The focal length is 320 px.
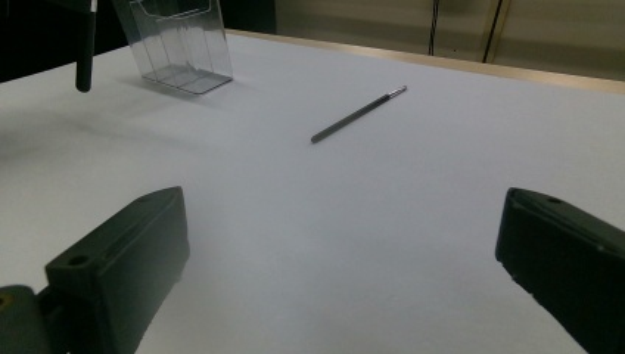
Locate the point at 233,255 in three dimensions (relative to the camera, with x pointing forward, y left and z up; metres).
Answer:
(0.193, 0.047, -0.048)

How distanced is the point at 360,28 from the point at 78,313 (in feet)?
5.43

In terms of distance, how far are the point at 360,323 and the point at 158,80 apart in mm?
385

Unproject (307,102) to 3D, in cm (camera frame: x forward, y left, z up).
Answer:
(34.6, 0.5, 8.0)

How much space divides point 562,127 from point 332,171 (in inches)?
8.25

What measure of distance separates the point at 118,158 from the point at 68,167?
4.1 cm

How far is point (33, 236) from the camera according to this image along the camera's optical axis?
0.21m

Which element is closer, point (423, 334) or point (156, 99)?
point (423, 334)

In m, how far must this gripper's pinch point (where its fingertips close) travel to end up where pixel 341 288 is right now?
0.08

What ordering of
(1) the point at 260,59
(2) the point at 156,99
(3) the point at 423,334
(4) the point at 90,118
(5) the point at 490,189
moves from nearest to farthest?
1. (3) the point at 423,334
2. (5) the point at 490,189
3. (4) the point at 90,118
4. (2) the point at 156,99
5. (1) the point at 260,59

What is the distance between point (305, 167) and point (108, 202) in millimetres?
150

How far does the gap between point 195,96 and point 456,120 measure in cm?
28.6

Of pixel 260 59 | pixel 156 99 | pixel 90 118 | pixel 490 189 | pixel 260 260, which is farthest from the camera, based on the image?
pixel 260 59

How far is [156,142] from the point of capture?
300mm

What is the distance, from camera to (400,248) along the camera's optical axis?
0.19 meters

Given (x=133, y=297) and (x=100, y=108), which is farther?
(x=100, y=108)

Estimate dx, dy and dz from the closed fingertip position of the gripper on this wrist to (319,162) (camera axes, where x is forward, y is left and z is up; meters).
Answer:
(0.147, 0.003, 0.017)

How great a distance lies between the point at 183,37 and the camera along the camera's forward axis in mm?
337

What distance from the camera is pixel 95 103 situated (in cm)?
37.6

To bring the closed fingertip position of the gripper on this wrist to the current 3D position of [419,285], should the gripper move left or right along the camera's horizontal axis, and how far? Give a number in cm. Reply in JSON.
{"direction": "right", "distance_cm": 4.8}

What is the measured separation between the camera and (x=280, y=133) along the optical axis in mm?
300

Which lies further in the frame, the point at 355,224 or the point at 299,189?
the point at 299,189

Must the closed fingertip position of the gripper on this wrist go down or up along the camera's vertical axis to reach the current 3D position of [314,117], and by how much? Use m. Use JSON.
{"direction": "up", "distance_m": 0.065}

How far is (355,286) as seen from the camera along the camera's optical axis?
0.17 meters

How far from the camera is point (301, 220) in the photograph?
212 mm

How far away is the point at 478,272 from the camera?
17.4 centimetres

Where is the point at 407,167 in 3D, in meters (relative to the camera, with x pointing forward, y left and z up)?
(0.249, -0.074, 0.007)
